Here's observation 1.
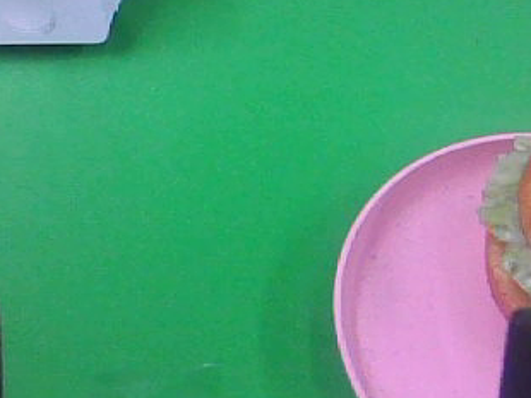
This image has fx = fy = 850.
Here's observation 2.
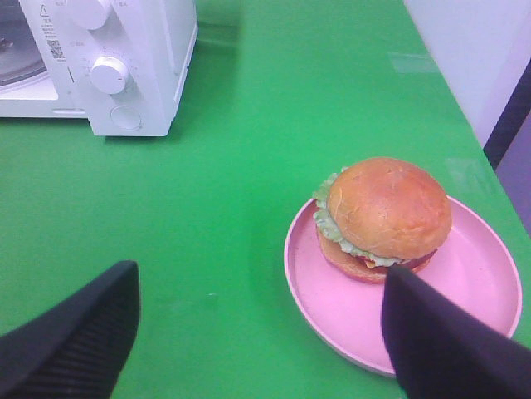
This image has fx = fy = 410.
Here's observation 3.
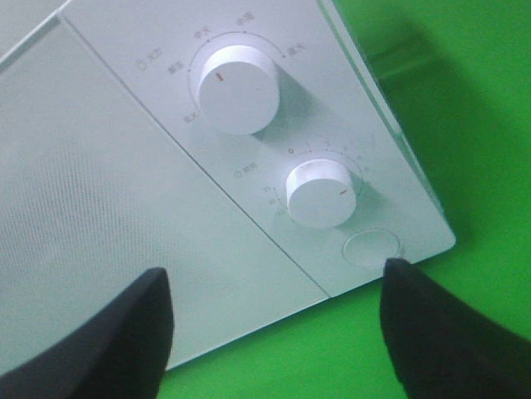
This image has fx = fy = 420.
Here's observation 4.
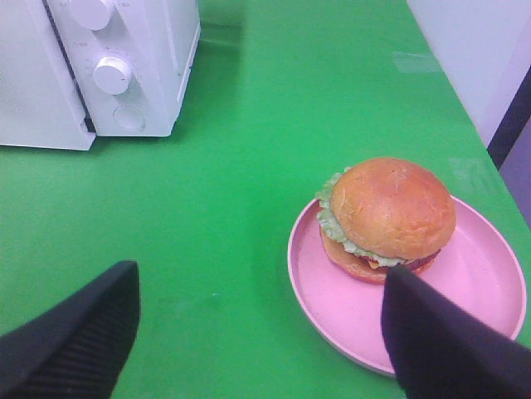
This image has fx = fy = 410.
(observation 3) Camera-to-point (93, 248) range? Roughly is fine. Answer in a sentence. From where the picture was taken, point (93, 248) is about 10in away.
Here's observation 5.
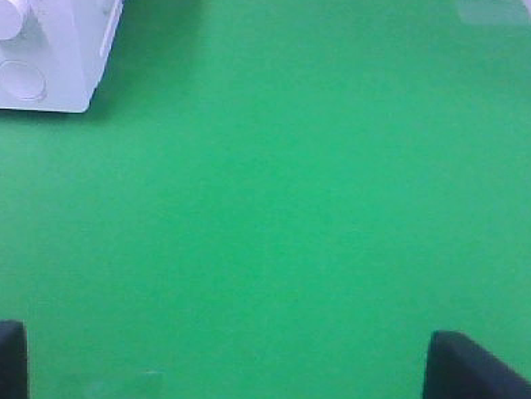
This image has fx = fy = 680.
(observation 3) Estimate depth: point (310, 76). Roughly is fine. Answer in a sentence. From where the picture was taken, point (310, 76) is about 8in away.
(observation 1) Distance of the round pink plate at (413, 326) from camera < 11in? no
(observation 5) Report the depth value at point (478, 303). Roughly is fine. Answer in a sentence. From where the picture was taken, point (478, 303) is about 17in away.
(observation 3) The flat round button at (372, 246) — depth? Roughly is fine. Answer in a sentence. The distance from the camera to the flat round button at (372, 246) is 10in.
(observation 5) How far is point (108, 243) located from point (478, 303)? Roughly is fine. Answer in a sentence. Measured point to point, point (108, 243) and point (478, 303) are 10in apart.
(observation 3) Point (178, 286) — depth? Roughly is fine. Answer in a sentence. The distance between the lens and point (178, 286) is 11in.
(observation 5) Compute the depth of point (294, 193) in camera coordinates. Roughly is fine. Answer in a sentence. Point (294, 193) appears at a camera distance of 19in.
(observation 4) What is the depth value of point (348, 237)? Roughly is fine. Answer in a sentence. From the lens, point (348, 237) is about 14in away.
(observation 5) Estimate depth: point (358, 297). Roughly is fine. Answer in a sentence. In camera coordinates, point (358, 297) has a depth of 17in.
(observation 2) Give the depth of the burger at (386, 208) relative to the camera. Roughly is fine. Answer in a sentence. In camera coordinates, the burger at (386, 208) has a depth of 13in.
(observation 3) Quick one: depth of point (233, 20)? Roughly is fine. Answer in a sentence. The range from the camera to point (233, 20) is 7in.
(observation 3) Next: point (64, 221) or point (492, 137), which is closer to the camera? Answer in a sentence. Looking at point (64, 221) and point (492, 137), what sits nearer the lens is point (64, 221).
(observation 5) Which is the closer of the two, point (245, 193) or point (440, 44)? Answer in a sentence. In the comparison between point (245, 193) and point (440, 44), the closer to the camera is point (245, 193).
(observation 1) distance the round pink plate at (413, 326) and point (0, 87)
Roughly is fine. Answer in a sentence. From the round pink plate at (413, 326) to point (0, 87) it is 11in.
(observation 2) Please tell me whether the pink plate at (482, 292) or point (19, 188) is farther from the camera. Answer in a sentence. Depth comparison of the pink plate at (482, 292) and point (19, 188): the farther is point (19, 188).
